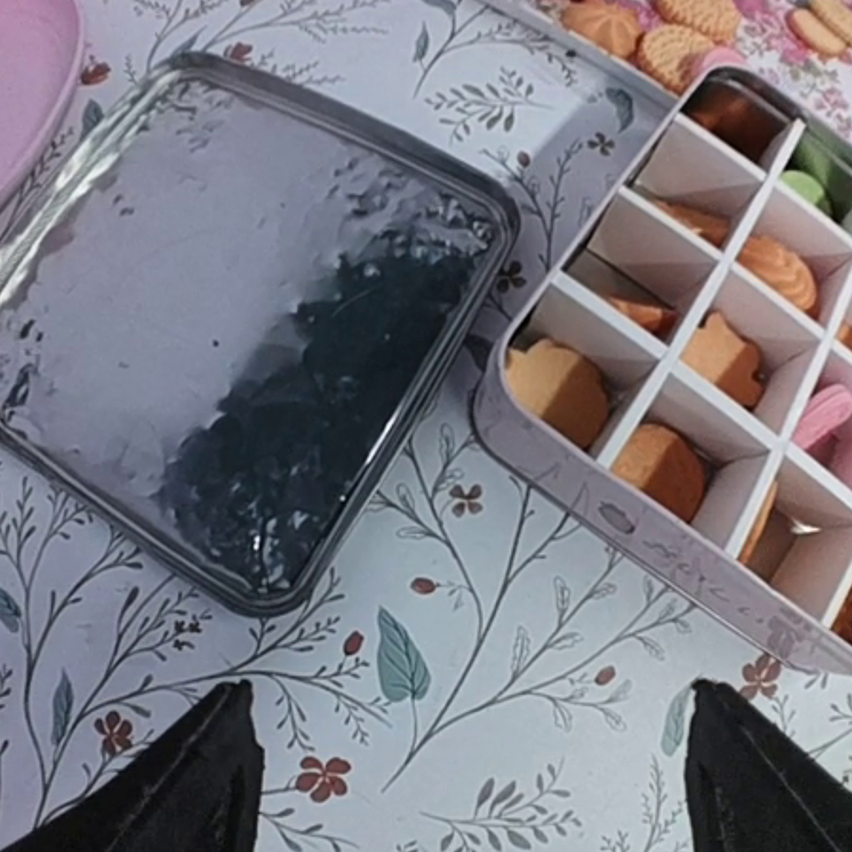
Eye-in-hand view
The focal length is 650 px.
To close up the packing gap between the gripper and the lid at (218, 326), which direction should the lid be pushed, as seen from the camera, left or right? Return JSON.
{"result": "right"}
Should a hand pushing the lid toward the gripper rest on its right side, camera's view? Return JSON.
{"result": "no"}
